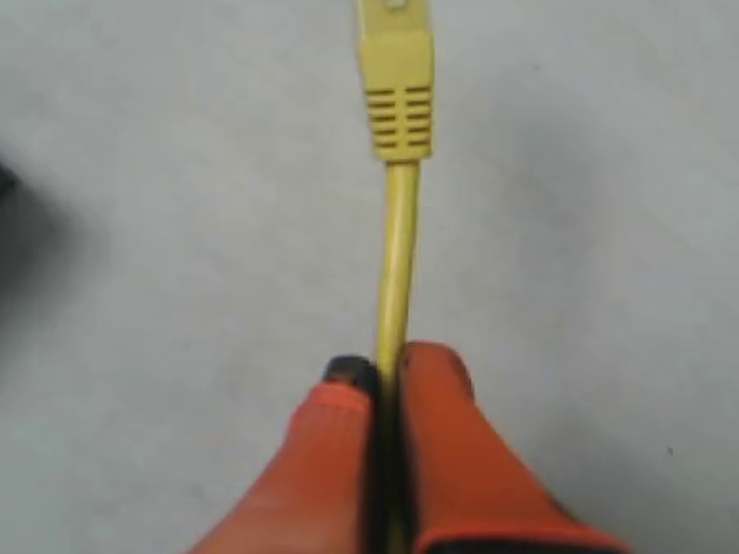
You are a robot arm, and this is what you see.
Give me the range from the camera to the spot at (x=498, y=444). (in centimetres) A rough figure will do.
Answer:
Roughly 9 centimeters.
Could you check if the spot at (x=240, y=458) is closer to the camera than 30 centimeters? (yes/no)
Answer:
yes
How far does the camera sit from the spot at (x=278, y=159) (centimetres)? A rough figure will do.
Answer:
Its depth is about 17 centimeters.
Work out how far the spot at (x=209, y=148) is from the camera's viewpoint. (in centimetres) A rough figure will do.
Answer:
Around 17 centimeters.
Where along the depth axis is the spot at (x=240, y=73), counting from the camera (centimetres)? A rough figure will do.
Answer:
Depth: 16 centimeters.
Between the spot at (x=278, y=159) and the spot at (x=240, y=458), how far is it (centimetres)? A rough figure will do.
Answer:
It comes to 6 centimeters.
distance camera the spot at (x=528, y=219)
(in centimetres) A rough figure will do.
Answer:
Estimated at 18 centimeters.
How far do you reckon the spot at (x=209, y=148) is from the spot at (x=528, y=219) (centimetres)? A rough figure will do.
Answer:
I'd say 7 centimeters.
